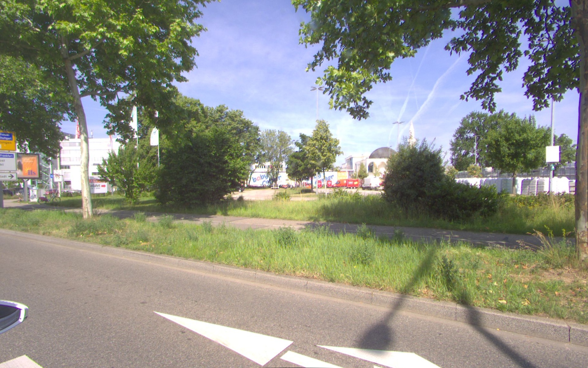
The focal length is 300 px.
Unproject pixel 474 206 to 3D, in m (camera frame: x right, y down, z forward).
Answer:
(7.02, 0.64, 11.69)

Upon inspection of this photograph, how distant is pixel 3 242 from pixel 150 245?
5.78 meters

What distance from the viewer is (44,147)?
20.5 meters

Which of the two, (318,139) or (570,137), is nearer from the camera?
(318,139)

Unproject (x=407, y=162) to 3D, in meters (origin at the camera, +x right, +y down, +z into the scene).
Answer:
(4.91, -1.14, 13.03)

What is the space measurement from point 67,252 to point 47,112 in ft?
53.7

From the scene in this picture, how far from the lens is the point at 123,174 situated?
23.9 meters

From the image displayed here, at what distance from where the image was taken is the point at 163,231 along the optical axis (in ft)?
33.1

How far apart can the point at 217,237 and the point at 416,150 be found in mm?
9806

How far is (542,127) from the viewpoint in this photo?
28160mm

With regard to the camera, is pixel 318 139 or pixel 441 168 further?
pixel 318 139

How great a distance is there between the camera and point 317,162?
2434cm

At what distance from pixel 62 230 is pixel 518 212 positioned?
51.9 ft

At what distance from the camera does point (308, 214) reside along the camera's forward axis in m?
15.0

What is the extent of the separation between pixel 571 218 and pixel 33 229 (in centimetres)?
1807

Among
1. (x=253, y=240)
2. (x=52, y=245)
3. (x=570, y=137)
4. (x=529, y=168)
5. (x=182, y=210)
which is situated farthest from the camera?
(x=570, y=137)

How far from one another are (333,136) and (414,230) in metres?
13.8

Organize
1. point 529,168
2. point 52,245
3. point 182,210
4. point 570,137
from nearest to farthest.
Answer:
point 52,245
point 182,210
point 529,168
point 570,137

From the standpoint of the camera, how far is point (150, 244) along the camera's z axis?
24.2 feet

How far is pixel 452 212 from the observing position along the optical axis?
11.7m

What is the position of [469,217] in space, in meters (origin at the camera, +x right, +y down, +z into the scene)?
(6.74, 1.05, 11.57)

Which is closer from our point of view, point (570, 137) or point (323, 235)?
point (323, 235)

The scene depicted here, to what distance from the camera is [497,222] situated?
1050cm
